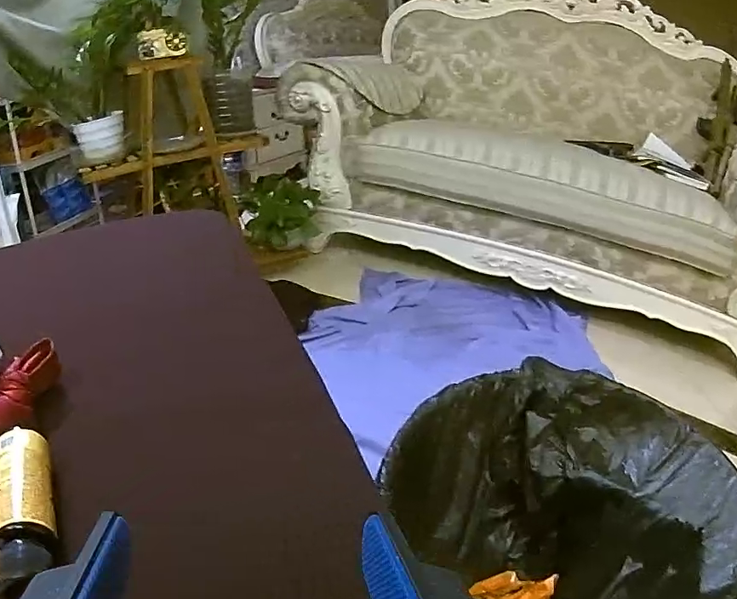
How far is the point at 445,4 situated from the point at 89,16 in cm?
149.1

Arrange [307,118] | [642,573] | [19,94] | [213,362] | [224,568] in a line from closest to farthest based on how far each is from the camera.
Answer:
[224,568], [213,362], [642,573], [19,94], [307,118]

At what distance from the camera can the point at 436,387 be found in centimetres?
121.8

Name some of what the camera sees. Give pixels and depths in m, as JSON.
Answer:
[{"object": "plant stand", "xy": [170, 116], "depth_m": 1.426}, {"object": "black-lined bin", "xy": [587, 508], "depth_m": 0.335}, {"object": "white sofa", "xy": [545, 185], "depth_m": 1.434}, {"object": "purple cloth", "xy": [451, 338], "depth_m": 1.418}]

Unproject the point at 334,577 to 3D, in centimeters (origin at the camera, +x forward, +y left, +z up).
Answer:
(14.6, 0.8, -8.5)

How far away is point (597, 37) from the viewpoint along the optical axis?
1.768 meters

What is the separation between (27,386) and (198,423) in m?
0.081

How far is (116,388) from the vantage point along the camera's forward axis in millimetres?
222

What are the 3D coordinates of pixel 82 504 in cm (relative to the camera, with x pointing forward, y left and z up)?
(15.9, 10.3, -7.3)

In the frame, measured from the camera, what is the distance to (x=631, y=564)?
301 mm

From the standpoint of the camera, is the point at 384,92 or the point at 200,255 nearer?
the point at 200,255

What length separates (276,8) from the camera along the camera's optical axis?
3.058 metres

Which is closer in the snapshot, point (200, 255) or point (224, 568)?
point (224, 568)

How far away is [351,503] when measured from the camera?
17.4 cm

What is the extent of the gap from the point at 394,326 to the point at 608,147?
1069mm

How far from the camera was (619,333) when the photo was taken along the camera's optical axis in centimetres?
150.7

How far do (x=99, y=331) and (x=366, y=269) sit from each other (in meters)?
1.522

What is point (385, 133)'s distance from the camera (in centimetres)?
166.3
